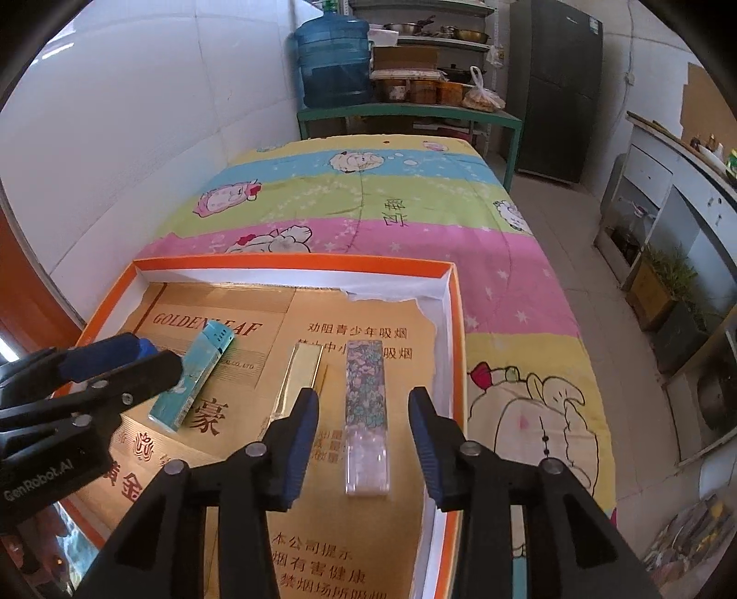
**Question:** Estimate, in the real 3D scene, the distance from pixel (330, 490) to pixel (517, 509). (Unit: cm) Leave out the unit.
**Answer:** 9.8

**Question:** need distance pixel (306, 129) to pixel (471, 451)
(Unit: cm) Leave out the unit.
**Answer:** 112.5

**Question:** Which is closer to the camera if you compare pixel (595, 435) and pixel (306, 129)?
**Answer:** pixel (595, 435)

